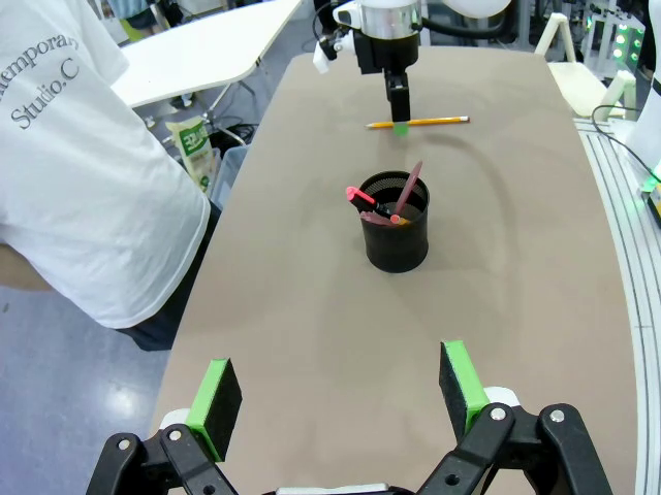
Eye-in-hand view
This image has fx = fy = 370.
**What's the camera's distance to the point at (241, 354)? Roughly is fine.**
45 cm.

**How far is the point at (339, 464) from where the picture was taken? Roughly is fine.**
36 cm.

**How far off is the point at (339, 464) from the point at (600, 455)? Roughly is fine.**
30 cm.

